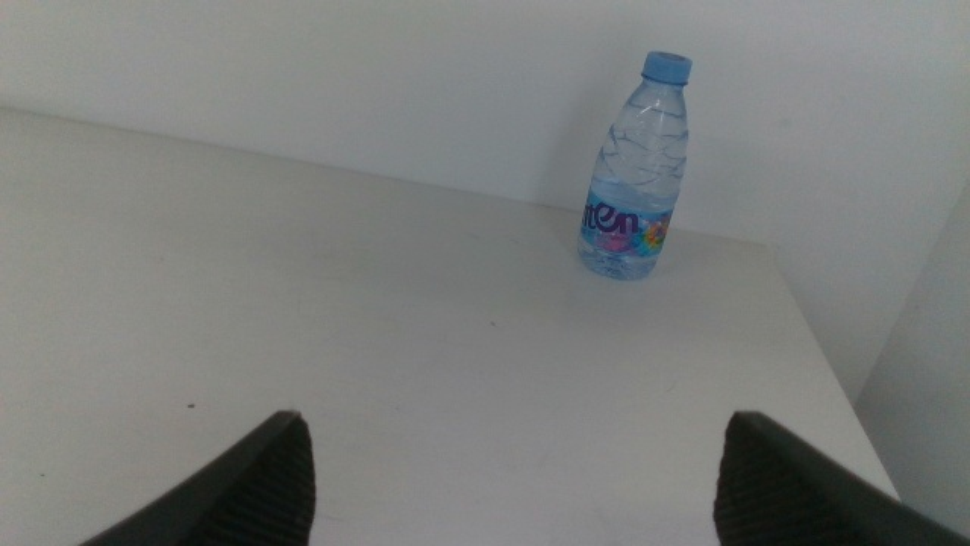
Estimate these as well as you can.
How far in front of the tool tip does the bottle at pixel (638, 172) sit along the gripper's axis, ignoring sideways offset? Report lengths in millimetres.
Roughly 393 mm

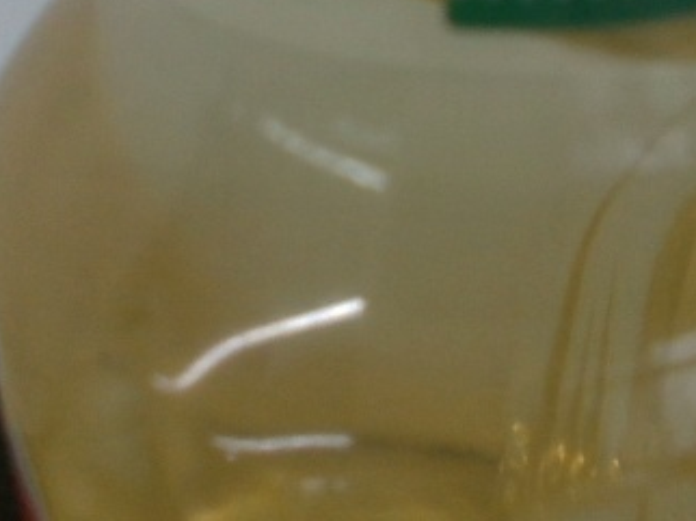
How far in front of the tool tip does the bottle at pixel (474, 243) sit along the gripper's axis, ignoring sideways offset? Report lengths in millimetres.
Roughly 156 mm

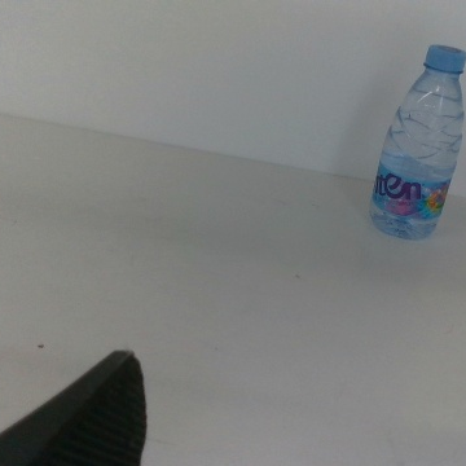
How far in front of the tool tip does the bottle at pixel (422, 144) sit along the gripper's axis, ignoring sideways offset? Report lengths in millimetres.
Roughly 394 mm

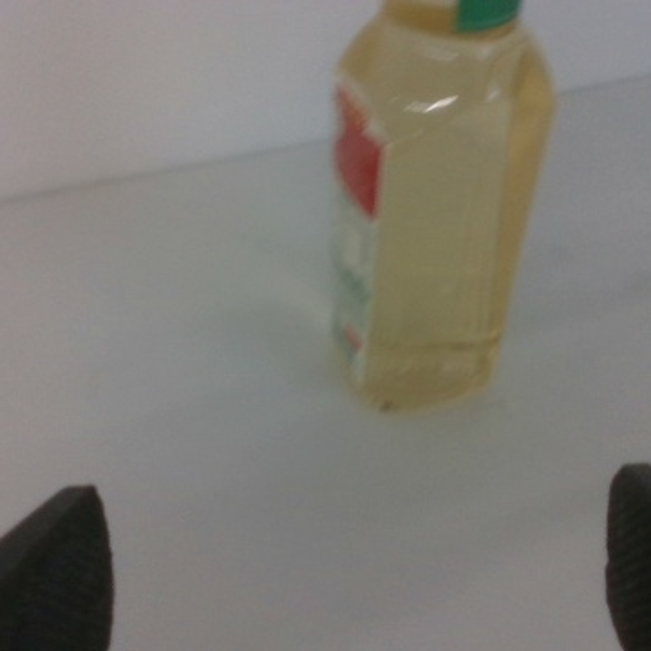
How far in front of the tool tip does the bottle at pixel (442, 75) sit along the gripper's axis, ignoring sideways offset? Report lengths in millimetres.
Roughly 155 mm

